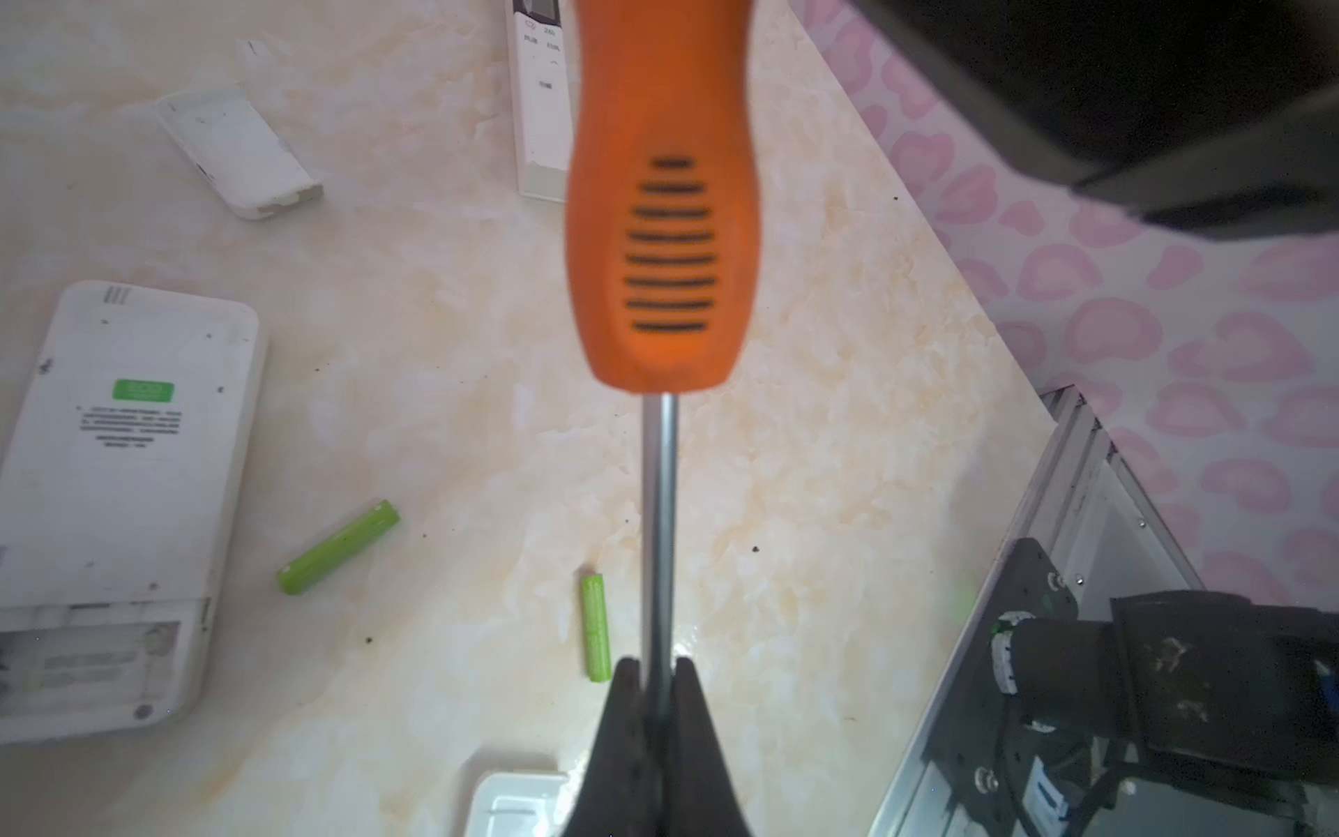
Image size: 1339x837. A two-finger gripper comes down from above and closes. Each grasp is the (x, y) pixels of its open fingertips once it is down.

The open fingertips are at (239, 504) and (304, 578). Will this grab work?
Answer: No

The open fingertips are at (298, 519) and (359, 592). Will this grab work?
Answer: Yes

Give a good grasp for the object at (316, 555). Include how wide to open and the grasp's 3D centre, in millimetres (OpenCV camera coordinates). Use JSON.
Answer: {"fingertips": [[317, 513], [369, 580]], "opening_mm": 33, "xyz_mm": [-123, 48, 187]}

